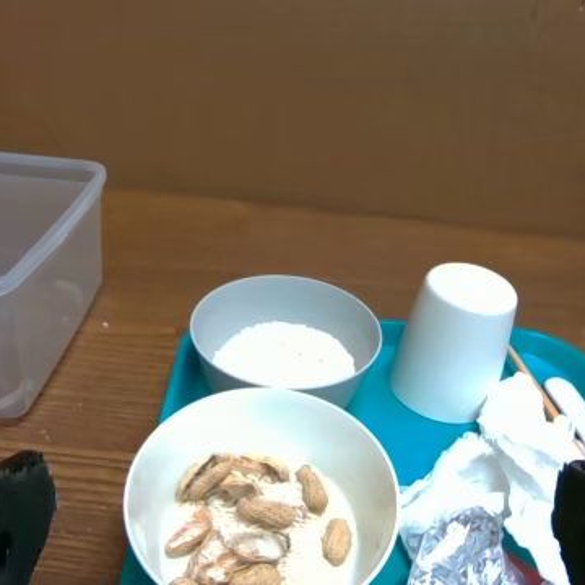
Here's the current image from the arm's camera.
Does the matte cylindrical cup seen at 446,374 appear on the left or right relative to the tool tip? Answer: right
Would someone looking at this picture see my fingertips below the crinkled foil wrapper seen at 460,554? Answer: no
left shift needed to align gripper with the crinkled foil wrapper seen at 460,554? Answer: no
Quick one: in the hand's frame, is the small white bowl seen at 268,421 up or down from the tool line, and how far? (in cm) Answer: down by 11
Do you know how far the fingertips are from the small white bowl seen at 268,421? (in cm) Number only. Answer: 19
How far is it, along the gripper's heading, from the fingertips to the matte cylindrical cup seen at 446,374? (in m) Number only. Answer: 0.20
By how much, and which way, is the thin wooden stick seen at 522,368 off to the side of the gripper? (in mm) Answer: right by 151
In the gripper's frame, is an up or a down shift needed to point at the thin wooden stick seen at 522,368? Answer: down
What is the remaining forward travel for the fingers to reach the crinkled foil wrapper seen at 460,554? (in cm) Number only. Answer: 9
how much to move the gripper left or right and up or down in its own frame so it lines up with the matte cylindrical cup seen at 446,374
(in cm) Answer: right by 9 and down by 11
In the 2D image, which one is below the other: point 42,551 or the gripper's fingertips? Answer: point 42,551
